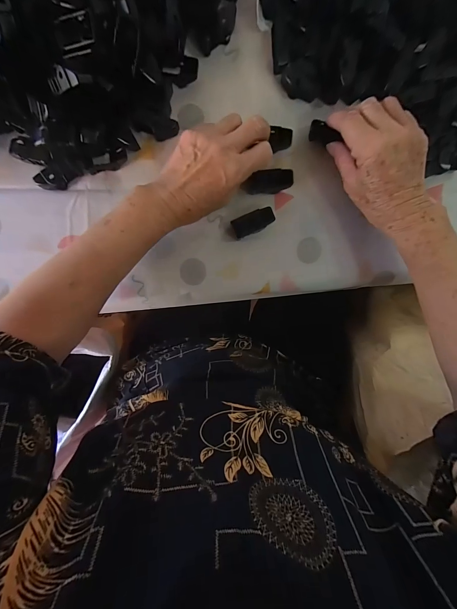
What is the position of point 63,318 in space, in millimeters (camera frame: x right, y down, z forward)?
(-155, 13, 251)

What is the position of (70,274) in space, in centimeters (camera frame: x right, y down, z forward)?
(-14.3, -2.7, 24.2)

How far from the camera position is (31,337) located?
9.08 inches

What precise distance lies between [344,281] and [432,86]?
0.729 feet

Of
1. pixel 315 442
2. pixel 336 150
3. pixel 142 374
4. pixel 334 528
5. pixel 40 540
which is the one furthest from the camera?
pixel 142 374

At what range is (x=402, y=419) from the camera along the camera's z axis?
33.5 centimetres

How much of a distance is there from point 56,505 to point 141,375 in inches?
8.53

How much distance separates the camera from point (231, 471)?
0.721 ft

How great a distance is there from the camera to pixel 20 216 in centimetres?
31.7

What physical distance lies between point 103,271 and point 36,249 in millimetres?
133

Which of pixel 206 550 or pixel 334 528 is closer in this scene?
pixel 206 550

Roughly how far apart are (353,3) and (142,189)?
0.985 ft

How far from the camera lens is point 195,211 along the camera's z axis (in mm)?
287

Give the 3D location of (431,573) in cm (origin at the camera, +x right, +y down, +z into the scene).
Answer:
(13.2, 17.4, 17.5)

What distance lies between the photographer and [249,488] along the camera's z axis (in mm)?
207

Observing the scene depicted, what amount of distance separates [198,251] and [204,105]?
17.2 centimetres

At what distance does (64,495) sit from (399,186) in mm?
381

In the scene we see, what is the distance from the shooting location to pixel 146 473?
7.98 inches

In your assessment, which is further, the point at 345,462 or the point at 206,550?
the point at 345,462

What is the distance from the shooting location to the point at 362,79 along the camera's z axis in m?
0.313

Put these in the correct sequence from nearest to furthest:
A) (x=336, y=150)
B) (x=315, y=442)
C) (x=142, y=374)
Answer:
(x=315, y=442) < (x=336, y=150) < (x=142, y=374)

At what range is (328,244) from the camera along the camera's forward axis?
1.101 ft
